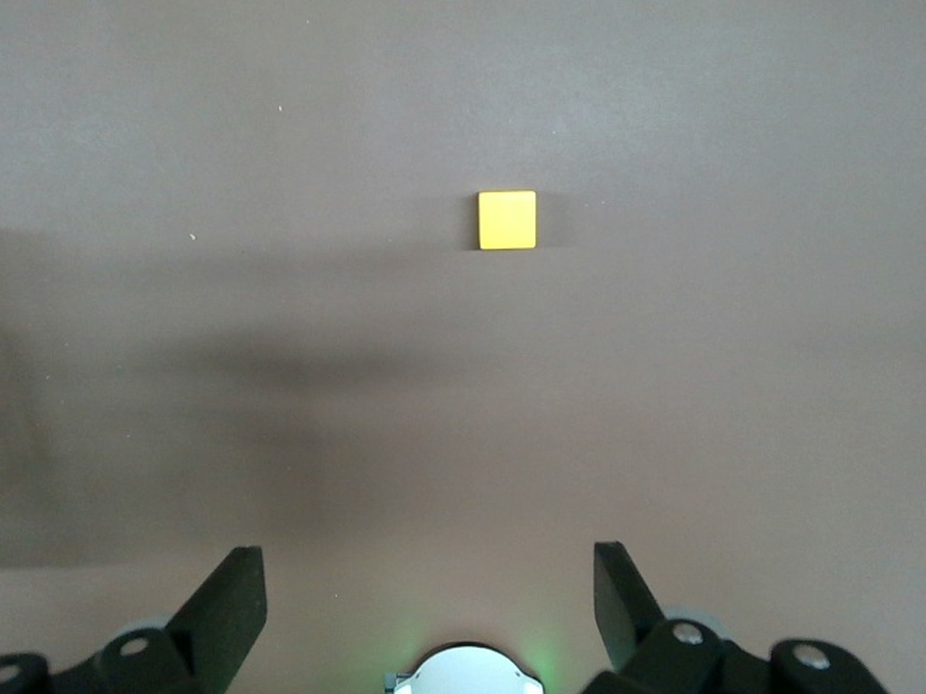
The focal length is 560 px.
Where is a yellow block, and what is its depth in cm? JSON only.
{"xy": [507, 210], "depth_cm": 51.3}
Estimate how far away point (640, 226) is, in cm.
54.8
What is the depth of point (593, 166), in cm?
53.1
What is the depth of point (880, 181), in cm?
53.3
